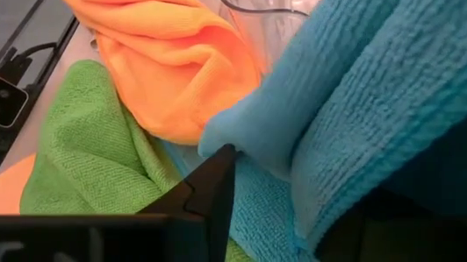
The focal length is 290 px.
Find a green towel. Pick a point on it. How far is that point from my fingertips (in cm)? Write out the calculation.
Where the fingertips would meet: at (269, 154), depth ≈ 10.9 cm
Green towel: at (101, 173), depth ≈ 18.5 cm
Ahead = object depth − fingertip depth = 18.5 − 10.9 = 7.6 cm
Right of the fingertips ≈ -10.2 cm
Down from the fingertips ≈ 2.6 cm
Total distance = √(ahead² + right² + down²) = √(7.6² + (-10.2)² + 2.6²) = 13.0 cm
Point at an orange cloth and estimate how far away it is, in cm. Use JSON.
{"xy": [177, 55], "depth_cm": 25.1}
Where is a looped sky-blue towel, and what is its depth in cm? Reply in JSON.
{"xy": [405, 48], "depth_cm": 6.0}
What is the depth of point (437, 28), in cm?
5.6
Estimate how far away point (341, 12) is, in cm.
7.0
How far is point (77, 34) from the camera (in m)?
0.354
